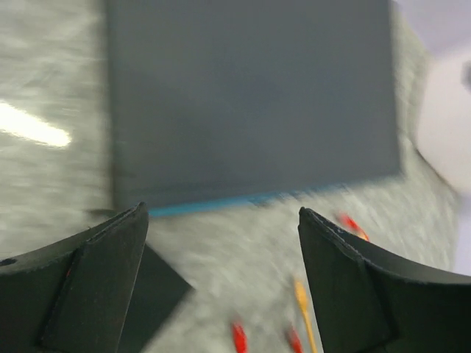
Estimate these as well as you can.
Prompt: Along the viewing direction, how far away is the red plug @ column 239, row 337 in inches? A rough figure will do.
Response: About 13 inches.

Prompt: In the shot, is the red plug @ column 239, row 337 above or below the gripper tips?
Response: Below.

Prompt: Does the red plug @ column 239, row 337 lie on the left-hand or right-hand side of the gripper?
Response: Right.

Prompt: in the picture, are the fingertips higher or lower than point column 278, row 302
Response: Higher.

